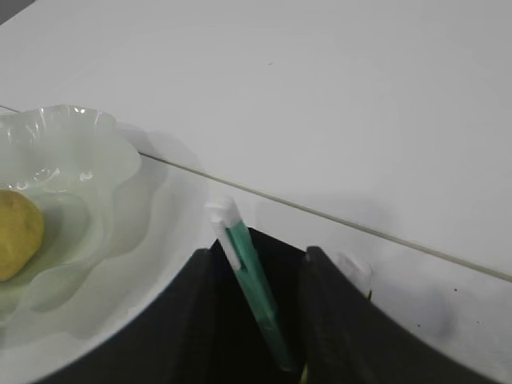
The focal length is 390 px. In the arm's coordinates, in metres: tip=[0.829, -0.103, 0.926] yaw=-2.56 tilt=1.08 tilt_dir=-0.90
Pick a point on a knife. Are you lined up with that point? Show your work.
Knife: pixel (249, 273)
Where the gripper would land if it went straight down: (289, 353)
Error right in the image ≈ -0.013 m
Error up in the image ≈ 0.026 m
Image right, in the arm's axes = (cos(yaw), sin(yaw)) = (cos(-2.56), sin(-2.56)) = (-0.836, -0.549)
Image up, in the arm's axes = (-sin(yaw), cos(yaw)) = (0.549, -0.836)
Move = error right * image right + error up * image up = -0.013 * (-0.836, -0.549) + 0.026 * (0.549, -0.836) = (0.025, -0.015) m
New position = tip + move = (0.829, -0.103) + (0.025, -0.015) = (0.854, -0.118) m
Distance to move = sqrt(0.025^2 + (-0.015)^2) = 0.029 m
Lined up (within 0.02 m)? 0.029 >= 0.02, so no
